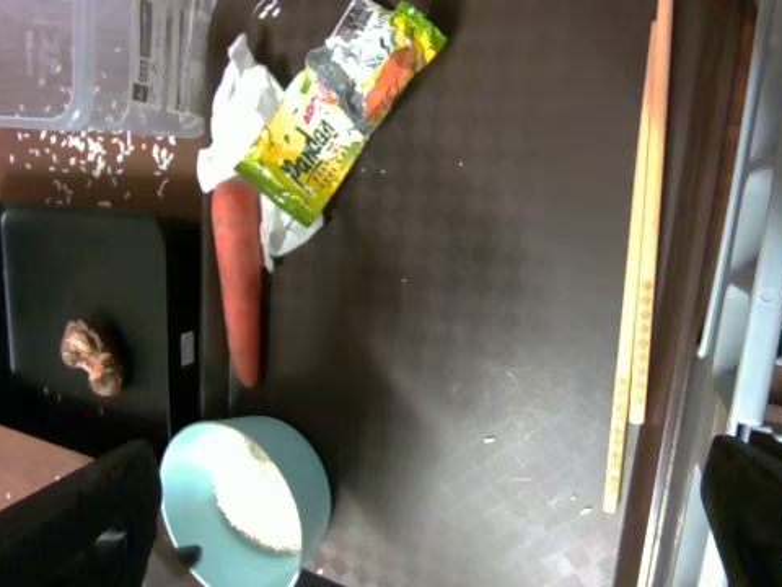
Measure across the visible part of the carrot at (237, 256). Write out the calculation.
Physical span ≈ 13.4 cm
Edge pixels: (233, 180), (246, 385)
Span in pixels = √((246 - 233)² + (385 - 180)²) = 205 px
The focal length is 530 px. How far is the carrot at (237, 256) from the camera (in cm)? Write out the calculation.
Depth = focal length × physical span / span in pixels = 530 × 13.4 / 205 = 34.6 cm
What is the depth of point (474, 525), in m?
0.31
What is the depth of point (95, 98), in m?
0.28
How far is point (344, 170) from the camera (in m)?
0.31
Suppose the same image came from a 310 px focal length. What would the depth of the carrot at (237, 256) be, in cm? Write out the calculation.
Depth = focal length × physical span / span in pixels = 310 × 13.4 / 205 = 20.3 cm
